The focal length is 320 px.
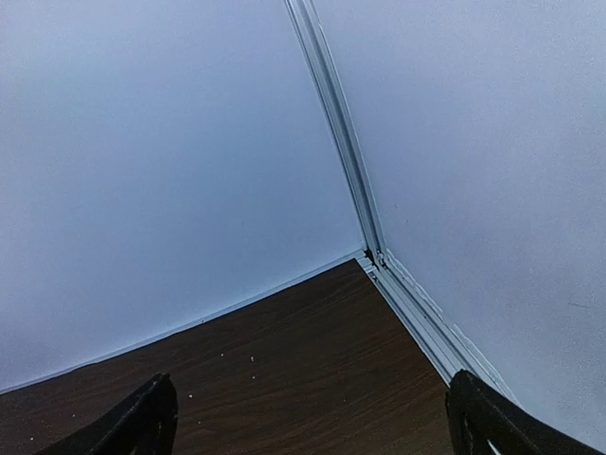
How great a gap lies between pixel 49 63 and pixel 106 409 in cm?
58.3

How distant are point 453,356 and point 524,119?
0.292m

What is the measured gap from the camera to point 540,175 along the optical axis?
0.554 feet

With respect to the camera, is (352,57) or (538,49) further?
(352,57)

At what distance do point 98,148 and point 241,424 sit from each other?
18.08 inches

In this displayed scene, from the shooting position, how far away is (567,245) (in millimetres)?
161

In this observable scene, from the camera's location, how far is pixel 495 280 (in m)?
0.263

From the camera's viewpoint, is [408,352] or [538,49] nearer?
[538,49]

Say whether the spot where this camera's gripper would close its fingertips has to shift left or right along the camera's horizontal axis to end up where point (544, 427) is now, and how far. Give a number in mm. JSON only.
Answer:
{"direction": "right", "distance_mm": 56}

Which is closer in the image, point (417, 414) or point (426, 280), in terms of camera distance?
point (417, 414)

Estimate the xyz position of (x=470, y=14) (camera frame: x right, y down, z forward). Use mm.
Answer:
(107, -139, 161)

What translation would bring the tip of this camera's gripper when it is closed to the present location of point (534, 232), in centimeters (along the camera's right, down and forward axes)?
(16.2, -4.9, 10.0)

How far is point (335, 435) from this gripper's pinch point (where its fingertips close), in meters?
0.281

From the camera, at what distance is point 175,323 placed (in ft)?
1.891

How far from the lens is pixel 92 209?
0.462 metres

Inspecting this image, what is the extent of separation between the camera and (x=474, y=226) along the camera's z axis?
0.889 feet

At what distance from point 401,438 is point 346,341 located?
0.165 metres

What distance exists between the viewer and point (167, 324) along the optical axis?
57.4 cm

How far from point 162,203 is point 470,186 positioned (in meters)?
0.448

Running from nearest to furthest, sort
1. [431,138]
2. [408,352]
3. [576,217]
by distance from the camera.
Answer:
[576,217] < [431,138] < [408,352]

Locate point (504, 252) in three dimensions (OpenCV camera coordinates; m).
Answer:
(0.167, 0.023, 0.237)

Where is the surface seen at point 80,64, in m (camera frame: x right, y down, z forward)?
(-0.354, -0.249, 0.369)

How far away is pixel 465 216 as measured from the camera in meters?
0.282

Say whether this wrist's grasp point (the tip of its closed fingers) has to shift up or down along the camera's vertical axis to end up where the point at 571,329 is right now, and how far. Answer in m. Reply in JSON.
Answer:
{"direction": "down", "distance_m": 0.022}

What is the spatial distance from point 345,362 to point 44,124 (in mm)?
589

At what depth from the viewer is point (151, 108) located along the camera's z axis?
43.1cm

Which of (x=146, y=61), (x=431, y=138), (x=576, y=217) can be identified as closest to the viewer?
(x=576, y=217)
